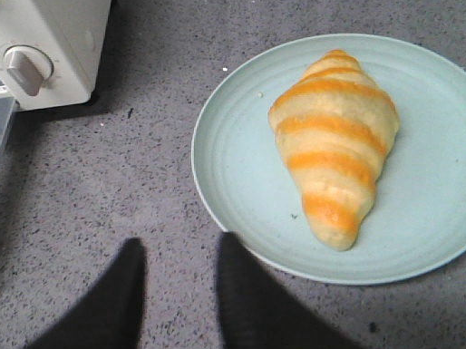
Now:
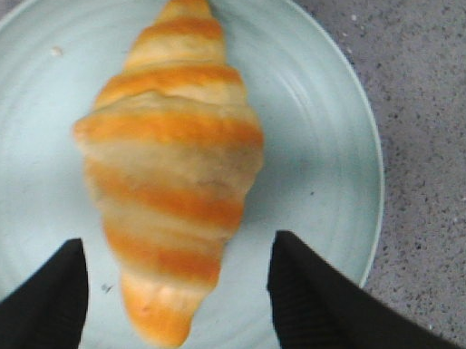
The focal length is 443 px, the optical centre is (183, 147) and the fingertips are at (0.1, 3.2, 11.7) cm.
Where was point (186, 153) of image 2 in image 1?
[332, 96]
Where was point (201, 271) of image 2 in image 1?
[355, 170]
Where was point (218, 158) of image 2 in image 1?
[355, 100]
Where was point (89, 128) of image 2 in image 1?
[275, 103]
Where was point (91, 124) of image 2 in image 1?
[276, 101]
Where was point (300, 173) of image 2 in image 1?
[442, 146]
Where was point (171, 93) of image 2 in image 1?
[323, 77]
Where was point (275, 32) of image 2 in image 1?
[399, 65]
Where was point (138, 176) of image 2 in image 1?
[304, 114]
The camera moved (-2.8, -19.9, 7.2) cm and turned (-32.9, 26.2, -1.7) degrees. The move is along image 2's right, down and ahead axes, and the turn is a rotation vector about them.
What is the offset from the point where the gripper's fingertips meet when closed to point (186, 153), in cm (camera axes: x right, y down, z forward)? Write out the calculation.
Match in image 1: (332, 96)
Lens distortion: small
Corrected for the turn = (332, 96) rotated by (32.9, -26.2, 1.7) degrees = (135, -207)
Disparity in y = -207 - 153 = -360 px
Pixels from centre = -207 - 147 = -354 px
Depth = (focal length * move down - pixels from centre * move ahead) / disparity = (443 * (-19.9) - (-354) * 7.2) / (-360) = (-8815.7 - (-2548.8)) / (-360) = -6266.9 / (-360) = 17.4 cm
Right of the camera = (x - centre x) * depth / focal length = (186 - 183) * 17.4 / 443 = 0.1 cm
Down from the camera = (y - centre y) * depth / focal length = (153 - 147) * 17.4 / 443 = 0.2 cm
From the fingertips = (right, down, depth) - fingertips = (0.1, 0.2, 17.4) - (0.1, 3.2, 11.7) = (0.0, -3.0, 5.7) cm
Between the fingers? no
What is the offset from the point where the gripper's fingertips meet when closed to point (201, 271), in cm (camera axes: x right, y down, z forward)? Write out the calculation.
Match in image 1: (355, 170)
Lens distortion: small
Corrected for the turn = (355, 170) rotated by (32.9, -26.2, 1.7) degrees = (151, -102)
Disparity in y = -102 - 271 = -373 px
Pixels from centre = -102 - 147 = -249 px
Depth = (focal length * move down - pixels from centre * move ahead) / disparity = (443 * (-19.9) - (-249) * 7.2) / (-373) = (-8815.7 - (-1792.8)) / (-373) = -7022.9 / (-373) = 18.8 cm
Right of the camera = (x - centre x) * depth / focal length = (201 - 183) * 18.8 / 443 = 0.8 cm
Down from the camera = (y - centre y) * depth / focal length = (271 - 147) * 18.8 / 443 = 5.3 cm
From the fingertips = (right, down, depth) - fingertips = (0.8, 5.3, 18.8) - (0.1, 3.2, 11.7) = (0.7, 2.1, 7.1) cm
Between the fingers? no
